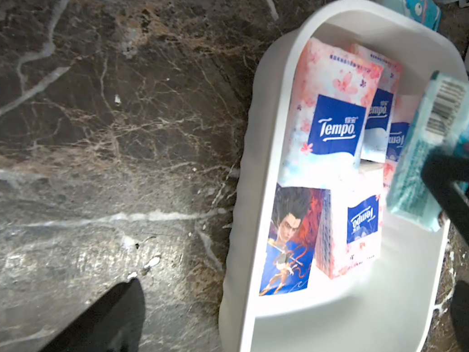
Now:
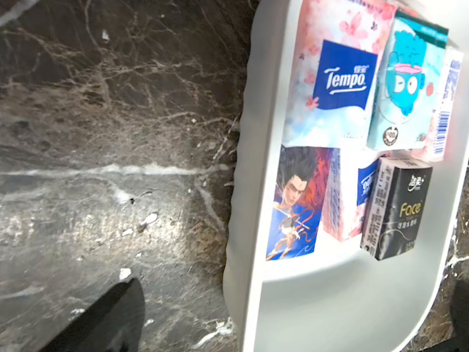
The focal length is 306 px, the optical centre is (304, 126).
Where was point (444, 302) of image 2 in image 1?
[445, 337]
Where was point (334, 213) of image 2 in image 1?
[325, 250]
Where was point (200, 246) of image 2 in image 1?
[199, 286]
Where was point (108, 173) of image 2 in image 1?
[116, 221]
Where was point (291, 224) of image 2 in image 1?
[285, 260]
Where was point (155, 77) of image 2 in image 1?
[160, 132]
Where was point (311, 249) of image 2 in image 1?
[304, 285]
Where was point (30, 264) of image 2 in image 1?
[43, 308]
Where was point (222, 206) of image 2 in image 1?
[220, 248]
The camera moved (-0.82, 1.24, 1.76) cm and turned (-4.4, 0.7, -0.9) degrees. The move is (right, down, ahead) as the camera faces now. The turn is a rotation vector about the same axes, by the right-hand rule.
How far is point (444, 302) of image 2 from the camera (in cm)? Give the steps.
Match in image 1: (445, 337)
Lens distortion: small, but non-square pixels can throw off triangulation
Depth ≈ 39.1 cm
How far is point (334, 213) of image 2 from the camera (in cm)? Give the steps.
Match in image 1: (325, 250)
Lens distortion: small, but non-square pixels can throw off triangulation
Depth ≈ 20.3 cm
